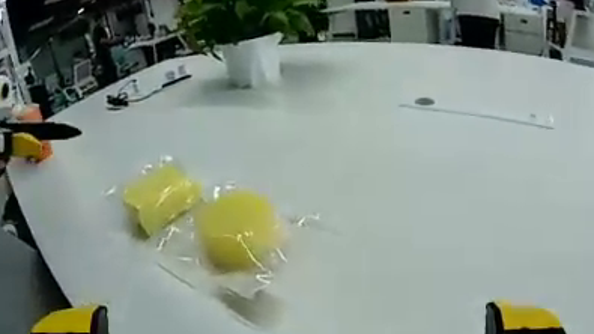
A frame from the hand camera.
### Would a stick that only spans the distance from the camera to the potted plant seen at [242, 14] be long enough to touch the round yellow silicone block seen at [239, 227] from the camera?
yes

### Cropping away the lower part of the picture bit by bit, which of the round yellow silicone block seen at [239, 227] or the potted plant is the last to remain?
the potted plant

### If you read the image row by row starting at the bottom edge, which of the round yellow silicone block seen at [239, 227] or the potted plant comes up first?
the round yellow silicone block

